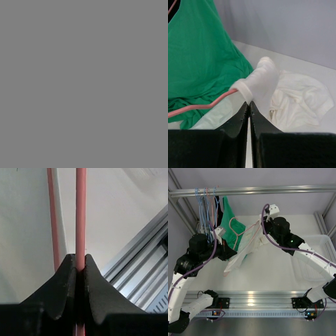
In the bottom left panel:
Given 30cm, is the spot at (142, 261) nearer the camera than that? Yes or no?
no
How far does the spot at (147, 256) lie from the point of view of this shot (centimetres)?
58.4cm
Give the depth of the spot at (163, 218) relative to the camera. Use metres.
0.624m
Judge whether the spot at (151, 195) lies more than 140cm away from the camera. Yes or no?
no
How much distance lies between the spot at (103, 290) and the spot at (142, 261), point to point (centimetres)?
49.7cm
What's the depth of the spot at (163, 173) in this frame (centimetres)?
60.5cm
